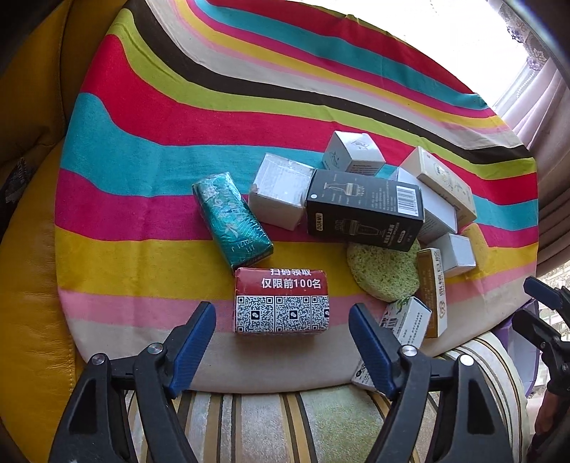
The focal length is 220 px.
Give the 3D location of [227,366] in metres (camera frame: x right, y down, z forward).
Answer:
(-0.036, 0.081, 0.129)

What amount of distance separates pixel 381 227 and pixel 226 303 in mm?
117

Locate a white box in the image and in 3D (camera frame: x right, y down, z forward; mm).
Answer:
(280, 196), at (-1, -34, 145)

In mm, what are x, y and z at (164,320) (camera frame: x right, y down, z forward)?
(-81, 51, 131)

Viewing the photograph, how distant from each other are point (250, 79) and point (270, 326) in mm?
326

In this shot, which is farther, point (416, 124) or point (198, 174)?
point (416, 124)

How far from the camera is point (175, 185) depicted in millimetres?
172

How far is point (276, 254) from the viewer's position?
6.55 inches

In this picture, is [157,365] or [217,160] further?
[217,160]

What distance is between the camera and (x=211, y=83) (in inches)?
8.85

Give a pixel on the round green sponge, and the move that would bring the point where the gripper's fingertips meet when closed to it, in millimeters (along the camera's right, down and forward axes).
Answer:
(383,272), offset (81, -14, 30)

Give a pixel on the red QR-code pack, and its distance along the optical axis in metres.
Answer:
[281, 302], 0.123 metres

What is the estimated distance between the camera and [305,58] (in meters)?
0.319

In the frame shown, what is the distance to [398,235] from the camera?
0.137 metres

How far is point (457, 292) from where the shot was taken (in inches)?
7.36

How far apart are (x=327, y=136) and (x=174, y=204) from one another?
185 millimetres

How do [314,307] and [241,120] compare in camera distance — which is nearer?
[314,307]

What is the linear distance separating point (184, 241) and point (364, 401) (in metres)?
0.180

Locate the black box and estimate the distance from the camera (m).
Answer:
(364, 208), 0.131 m

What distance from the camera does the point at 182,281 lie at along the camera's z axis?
5.68 inches

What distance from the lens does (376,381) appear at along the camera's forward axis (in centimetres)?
6.7

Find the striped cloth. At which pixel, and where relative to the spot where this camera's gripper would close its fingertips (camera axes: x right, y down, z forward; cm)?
[149, 135], offset (-13.1, -14.5, 4.0)

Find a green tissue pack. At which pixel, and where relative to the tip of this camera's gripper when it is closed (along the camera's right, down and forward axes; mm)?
(232, 221), offset (-32, -51, 9)
